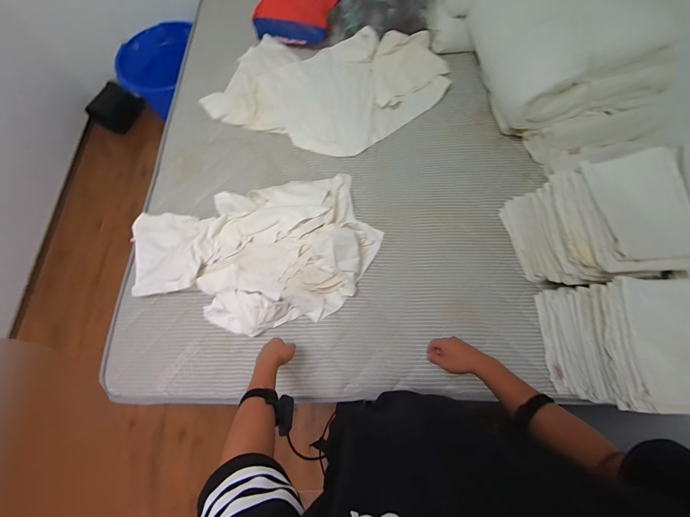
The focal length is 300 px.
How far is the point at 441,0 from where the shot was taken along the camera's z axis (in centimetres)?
114.0

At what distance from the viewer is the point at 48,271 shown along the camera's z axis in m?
1.55

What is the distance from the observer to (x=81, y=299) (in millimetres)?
1550

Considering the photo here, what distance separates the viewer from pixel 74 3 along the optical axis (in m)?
1.65

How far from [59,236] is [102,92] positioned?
87.2cm

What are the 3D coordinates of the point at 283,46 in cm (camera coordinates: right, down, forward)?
(-26.1, -89.5, 125.1)

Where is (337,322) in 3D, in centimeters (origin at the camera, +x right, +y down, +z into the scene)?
(-2.1, 19.5, 90.5)

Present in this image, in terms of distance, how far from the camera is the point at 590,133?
3.225 feet

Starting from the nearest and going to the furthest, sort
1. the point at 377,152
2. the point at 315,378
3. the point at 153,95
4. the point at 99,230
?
the point at 315,378 < the point at 377,152 < the point at 153,95 < the point at 99,230

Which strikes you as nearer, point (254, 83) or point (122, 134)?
point (254, 83)

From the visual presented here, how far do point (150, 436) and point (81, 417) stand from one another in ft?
0.91

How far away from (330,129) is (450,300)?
29.96 inches

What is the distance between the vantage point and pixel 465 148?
1110 mm

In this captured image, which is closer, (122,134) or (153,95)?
(153,95)

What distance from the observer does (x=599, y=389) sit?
701 millimetres

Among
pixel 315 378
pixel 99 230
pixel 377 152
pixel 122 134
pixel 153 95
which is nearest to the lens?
pixel 315 378

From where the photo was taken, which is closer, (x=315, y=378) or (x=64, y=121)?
(x=315, y=378)

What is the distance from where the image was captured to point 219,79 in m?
1.25

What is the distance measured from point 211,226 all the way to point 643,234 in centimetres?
112.7

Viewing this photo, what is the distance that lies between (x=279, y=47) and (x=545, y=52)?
99.3 cm

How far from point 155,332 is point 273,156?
0.71m

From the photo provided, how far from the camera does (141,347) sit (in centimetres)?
86.9

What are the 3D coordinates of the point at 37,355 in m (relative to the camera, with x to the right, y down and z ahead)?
(-1.363, 0.431, 1.316)
